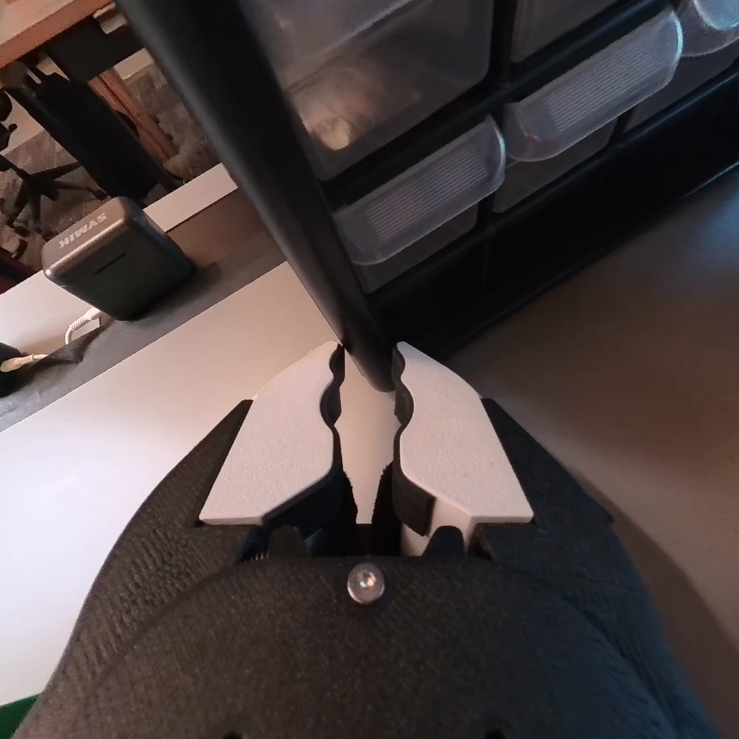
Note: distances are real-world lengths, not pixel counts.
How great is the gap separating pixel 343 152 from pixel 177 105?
3326mm

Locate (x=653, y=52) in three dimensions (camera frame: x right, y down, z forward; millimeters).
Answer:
(80, -90, 88)

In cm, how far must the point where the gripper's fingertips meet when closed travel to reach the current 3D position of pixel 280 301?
11.3

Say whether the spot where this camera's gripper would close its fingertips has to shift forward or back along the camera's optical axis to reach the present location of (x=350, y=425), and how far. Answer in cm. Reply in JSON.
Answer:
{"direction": "forward", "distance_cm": 2.9}

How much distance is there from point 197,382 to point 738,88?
0.313 meters

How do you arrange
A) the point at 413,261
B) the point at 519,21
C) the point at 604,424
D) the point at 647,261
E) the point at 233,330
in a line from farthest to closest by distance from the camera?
the point at 233,330 → the point at 647,261 → the point at 604,424 → the point at 413,261 → the point at 519,21

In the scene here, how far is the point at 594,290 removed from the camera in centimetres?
17.0

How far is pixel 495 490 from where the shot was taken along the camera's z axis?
0.222 feet

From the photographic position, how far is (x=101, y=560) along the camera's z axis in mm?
176

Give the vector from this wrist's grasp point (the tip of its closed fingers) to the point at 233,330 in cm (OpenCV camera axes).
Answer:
(-9.9, -1.9, 8.3)

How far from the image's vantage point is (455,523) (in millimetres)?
63

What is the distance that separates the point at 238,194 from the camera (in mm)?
303

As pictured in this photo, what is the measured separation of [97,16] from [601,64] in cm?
157.6

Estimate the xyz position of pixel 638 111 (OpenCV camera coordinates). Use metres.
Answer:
(0.100, -0.096, 0.115)

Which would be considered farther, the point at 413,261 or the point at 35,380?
the point at 35,380

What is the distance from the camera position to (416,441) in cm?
8.0

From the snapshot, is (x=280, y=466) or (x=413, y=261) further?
(x=413, y=261)

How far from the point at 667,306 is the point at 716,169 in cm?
7.6

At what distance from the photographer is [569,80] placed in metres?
0.086

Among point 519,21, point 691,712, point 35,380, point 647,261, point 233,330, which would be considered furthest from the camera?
point 35,380

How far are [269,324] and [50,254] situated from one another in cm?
15.9

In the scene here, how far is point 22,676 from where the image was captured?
159 mm

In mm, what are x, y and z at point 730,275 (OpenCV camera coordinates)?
(181, -47, 155)

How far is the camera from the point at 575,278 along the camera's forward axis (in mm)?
176

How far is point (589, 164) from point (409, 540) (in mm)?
173

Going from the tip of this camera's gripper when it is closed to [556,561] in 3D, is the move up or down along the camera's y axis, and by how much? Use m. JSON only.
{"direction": "down", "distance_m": 0.044}

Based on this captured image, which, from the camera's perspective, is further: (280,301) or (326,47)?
(280,301)
